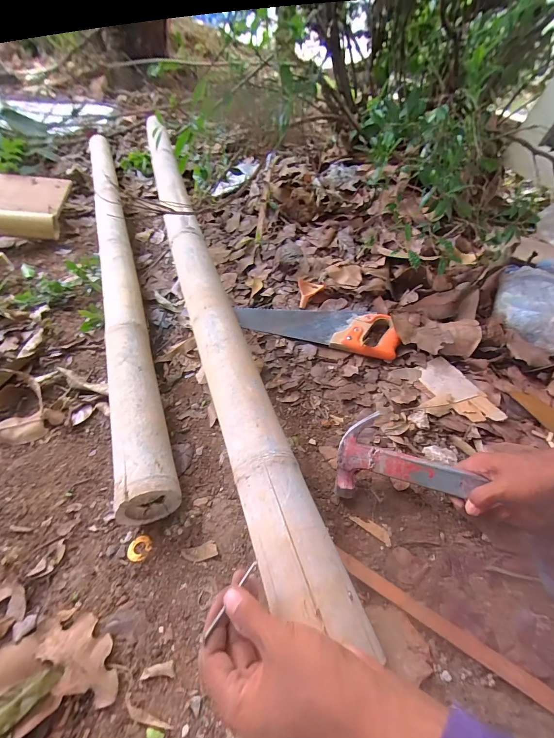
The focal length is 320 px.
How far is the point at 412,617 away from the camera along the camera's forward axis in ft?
1.198

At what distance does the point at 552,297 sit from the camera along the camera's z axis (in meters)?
0.587

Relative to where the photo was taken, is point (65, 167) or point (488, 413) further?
point (65, 167)

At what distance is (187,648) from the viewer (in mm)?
361

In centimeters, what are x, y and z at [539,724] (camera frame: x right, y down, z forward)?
(25.5, 34.5, 30.6)

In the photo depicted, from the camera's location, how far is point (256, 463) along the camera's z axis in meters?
0.367

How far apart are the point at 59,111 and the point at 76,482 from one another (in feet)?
5.792

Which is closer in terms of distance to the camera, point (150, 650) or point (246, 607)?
point (246, 607)

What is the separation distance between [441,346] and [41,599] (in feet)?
2.302

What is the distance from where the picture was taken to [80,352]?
688 millimetres

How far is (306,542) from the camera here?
0.316 m

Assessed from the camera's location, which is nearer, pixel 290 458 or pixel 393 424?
pixel 290 458

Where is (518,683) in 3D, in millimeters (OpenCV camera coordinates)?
(247, 323, 323)

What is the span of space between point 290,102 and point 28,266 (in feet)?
2.782

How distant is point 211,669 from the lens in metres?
0.236

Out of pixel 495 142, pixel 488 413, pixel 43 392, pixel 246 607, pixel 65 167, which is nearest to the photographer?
pixel 246 607

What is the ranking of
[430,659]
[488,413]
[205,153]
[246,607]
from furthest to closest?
[205,153] → [488,413] → [430,659] → [246,607]

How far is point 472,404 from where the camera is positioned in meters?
0.524

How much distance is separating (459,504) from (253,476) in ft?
0.884

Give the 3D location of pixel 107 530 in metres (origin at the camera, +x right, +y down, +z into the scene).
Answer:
(-0.240, 0.228, 0.446)

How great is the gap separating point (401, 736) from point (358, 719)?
0.080 ft

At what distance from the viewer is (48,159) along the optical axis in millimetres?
1266
